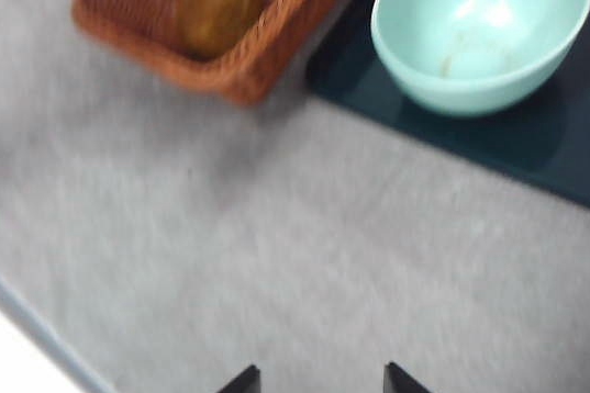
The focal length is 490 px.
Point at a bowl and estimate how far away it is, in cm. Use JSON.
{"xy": [463, 57], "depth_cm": 33.6}
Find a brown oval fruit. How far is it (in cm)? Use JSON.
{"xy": [212, 26], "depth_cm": 38.1}
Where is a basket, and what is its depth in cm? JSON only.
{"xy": [107, 21], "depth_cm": 41.1}
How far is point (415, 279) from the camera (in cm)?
29.7
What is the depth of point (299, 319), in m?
0.309
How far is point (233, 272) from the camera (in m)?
0.336
